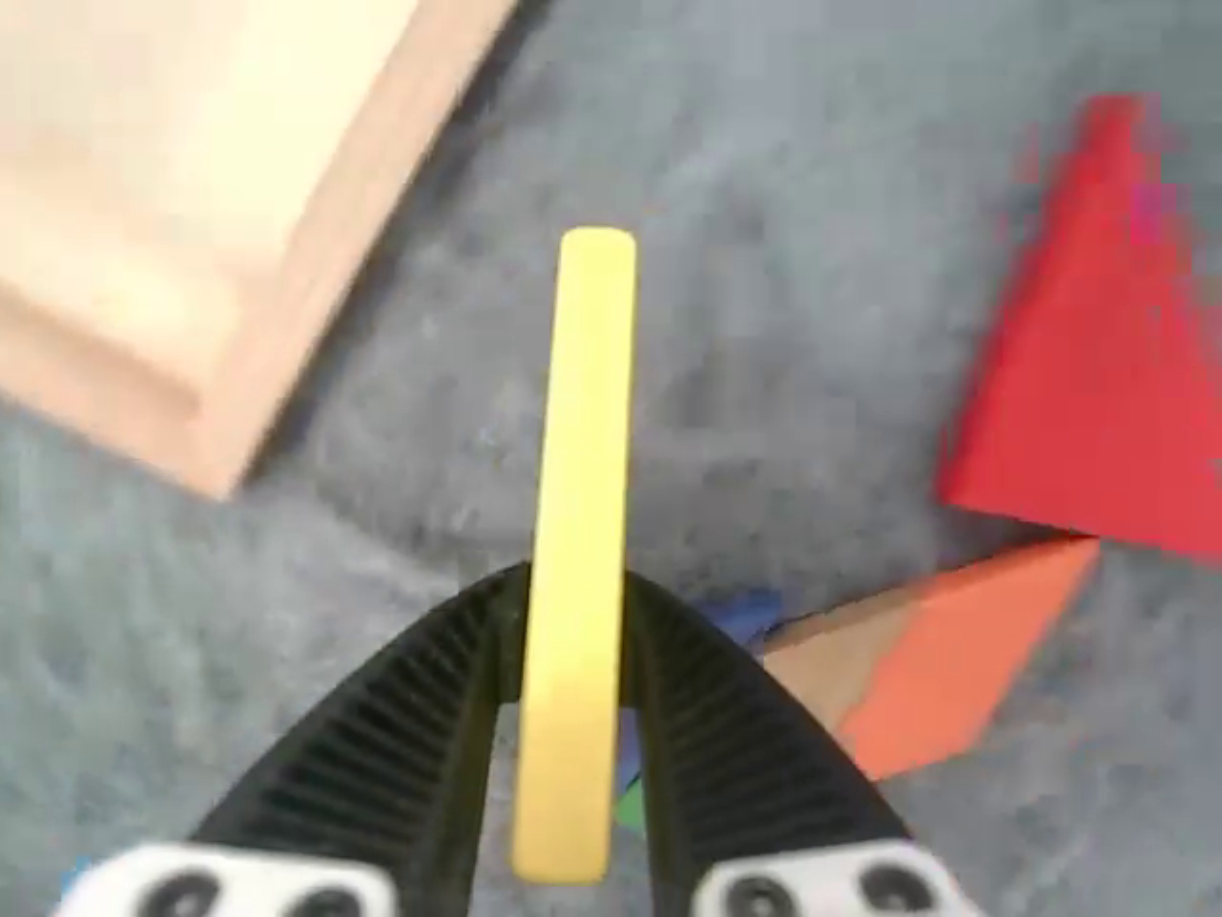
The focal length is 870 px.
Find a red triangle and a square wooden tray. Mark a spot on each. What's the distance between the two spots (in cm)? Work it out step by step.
Red triangle: at (1093, 421), depth ≈ 14.9 cm
Square wooden tray: at (210, 157), depth ≈ 12.9 cm
Gap across the image ≈ 14.7 cm
Depth gap = 14.9 - 12.9 = 2.0 cm
Straight-line distance = √(gap across the image² + depth gap²) = √(14.7² + 2.0²) = 14.8 cm
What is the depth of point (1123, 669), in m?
0.17
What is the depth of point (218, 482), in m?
0.14
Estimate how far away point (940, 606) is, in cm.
15.9
